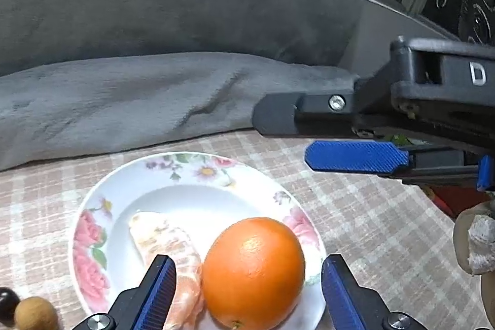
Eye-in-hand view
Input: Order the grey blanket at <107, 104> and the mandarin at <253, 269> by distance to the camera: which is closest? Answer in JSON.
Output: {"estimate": "mandarin"}
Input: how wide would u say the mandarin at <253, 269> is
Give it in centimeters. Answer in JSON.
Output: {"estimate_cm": 5.9}
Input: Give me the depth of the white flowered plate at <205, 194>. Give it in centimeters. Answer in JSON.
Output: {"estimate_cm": 26.0}
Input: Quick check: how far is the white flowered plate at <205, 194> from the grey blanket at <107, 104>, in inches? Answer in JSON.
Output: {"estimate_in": 5.1}
